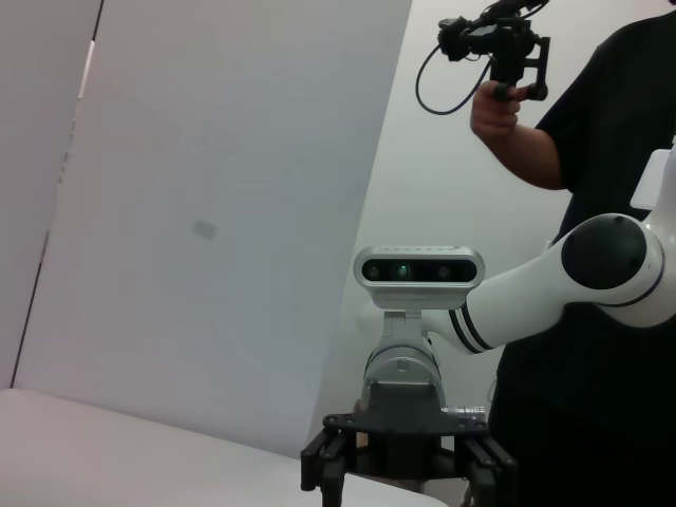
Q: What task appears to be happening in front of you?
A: Possibly someone operating a robot arm with a handheld device.
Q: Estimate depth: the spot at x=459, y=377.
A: roughly 2.22 m
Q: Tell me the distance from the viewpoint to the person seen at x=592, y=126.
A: roughly 0.91 m
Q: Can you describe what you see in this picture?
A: A white robot arm with a silver camera and a black gripper is in front of a person in dark clothes who is holding up a black handheld device, with pale panels and a white surface beside them.
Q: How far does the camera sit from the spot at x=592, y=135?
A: roughly 0.91 m
